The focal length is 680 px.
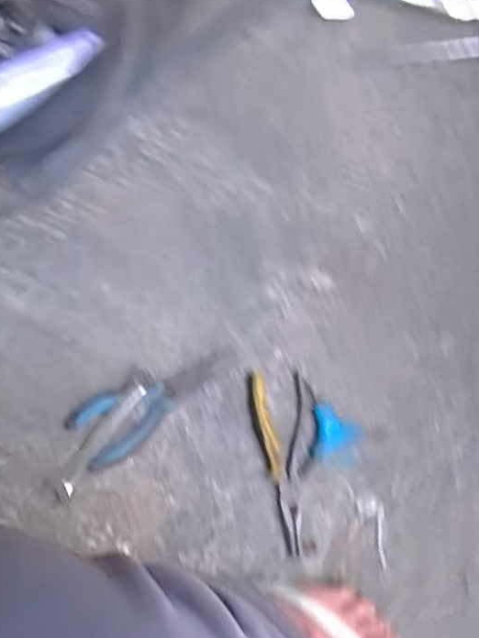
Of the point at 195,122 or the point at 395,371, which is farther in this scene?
the point at 195,122

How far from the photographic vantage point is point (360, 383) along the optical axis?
72.5 cm

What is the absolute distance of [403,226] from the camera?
0.774 meters

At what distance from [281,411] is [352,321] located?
0.128 m

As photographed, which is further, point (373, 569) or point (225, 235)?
point (225, 235)

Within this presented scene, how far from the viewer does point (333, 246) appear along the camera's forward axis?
0.761 meters

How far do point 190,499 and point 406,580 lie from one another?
0.763 ft

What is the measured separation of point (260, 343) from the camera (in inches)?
28.72

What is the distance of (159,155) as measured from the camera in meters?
0.802

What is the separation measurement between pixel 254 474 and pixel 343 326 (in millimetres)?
187

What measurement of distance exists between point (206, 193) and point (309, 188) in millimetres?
117

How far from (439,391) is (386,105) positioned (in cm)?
33.5

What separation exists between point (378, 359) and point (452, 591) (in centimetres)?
24.6

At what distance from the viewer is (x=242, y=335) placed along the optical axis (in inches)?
28.87

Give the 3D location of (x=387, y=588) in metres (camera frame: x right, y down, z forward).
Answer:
(0.146, 0.267, 0.658)

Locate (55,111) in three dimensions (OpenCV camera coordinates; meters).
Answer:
(-0.179, -0.201, 0.667)

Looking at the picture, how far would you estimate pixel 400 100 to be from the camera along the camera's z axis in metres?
0.799

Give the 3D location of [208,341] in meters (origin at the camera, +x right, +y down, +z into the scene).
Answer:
(-0.034, 0.026, 0.737)

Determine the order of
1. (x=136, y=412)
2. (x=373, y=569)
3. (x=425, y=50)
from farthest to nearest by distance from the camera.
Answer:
(x=425, y=50), (x=136, y=412), (x=373, y=569)

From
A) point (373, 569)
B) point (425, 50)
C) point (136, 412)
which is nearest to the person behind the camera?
point (373, 569)

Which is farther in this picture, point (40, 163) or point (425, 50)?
point (425, 50)

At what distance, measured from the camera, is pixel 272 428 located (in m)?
0.707

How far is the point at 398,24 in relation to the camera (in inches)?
32.06
